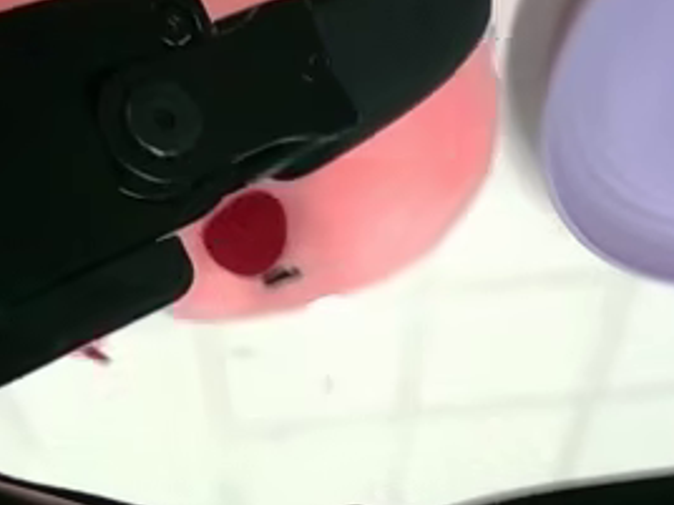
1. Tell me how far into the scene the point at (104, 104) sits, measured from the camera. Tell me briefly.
8.4 cm, roughly.
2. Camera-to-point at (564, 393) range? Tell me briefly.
It's about 48.6 cm away.
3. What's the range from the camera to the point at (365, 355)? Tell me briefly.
About 44.3 cm from the camera.
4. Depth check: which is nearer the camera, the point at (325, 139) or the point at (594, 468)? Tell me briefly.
The point at (325, 139).
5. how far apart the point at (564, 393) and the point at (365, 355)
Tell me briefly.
About 11.1 cm, straight-line.
